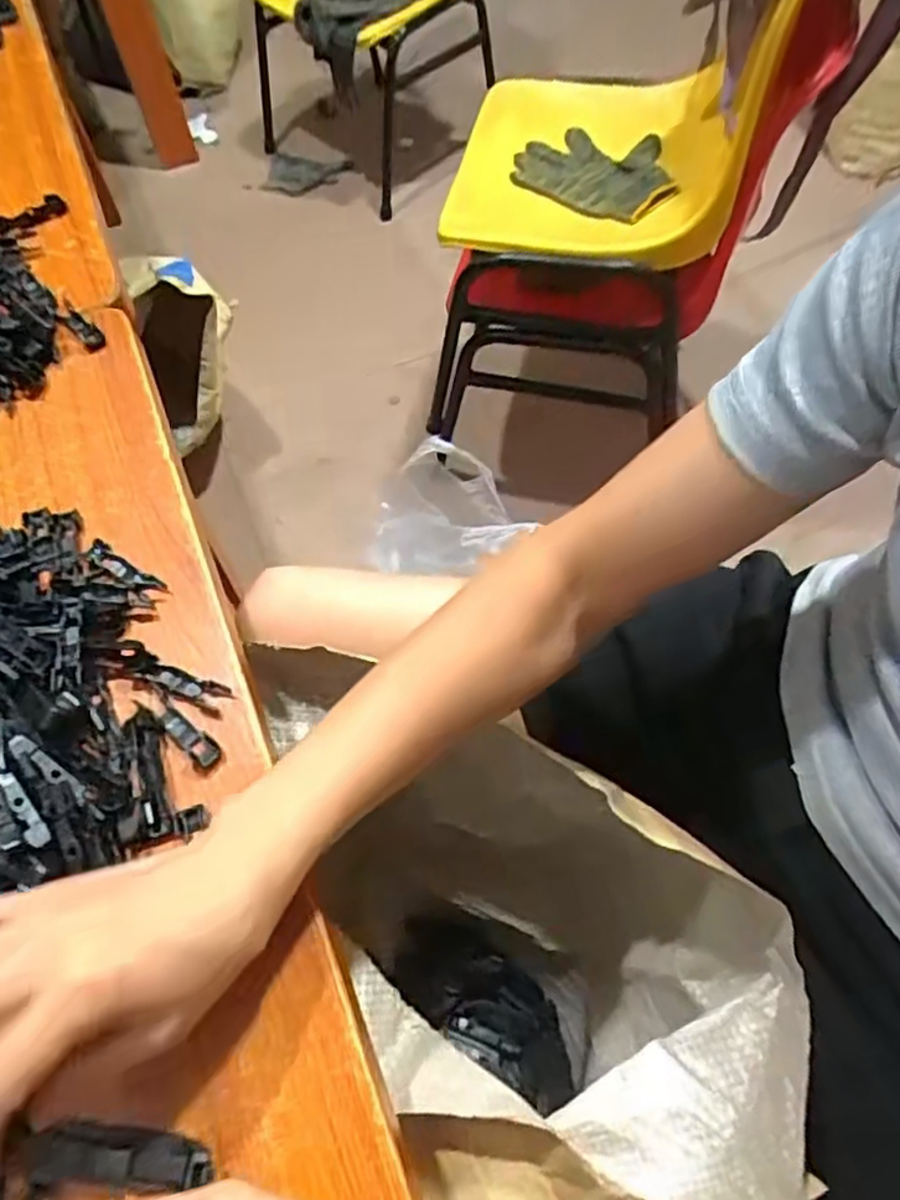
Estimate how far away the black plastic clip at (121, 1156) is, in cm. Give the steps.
Opposite edges: (6, 1163), (209, 1151)
Physical span: about 7.7 cm
Span in the image = sqrt((209 - 6)^2 + (1163 - 1151)^2) = 203 px
Focal length: about 760 px
Distance = focal length * physical span / span in the image = 760 * 7.7 / 203 = 28.8 cm
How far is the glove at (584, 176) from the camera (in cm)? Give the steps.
Opposite edges: (509, 174), (678, 188)
Physical span: about 21.7 cm
Span in the image = sqrt((678 - 509)^2 + (188 - 174)^2) = 170 px
Distance = focal length * physical span / span in the image = 760 * 21.7 / 170 = 97.0 cm
